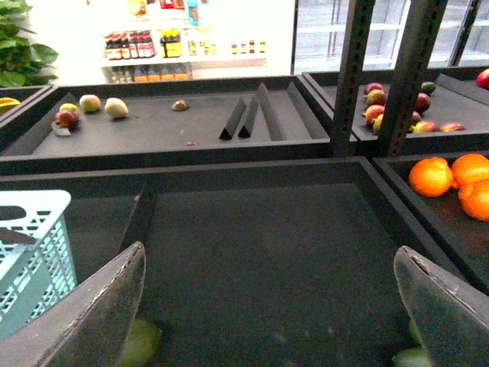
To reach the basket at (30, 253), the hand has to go left.
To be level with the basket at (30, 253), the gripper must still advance 21.0 cm.
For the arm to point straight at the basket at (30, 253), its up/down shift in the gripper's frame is 19.2 cm down.
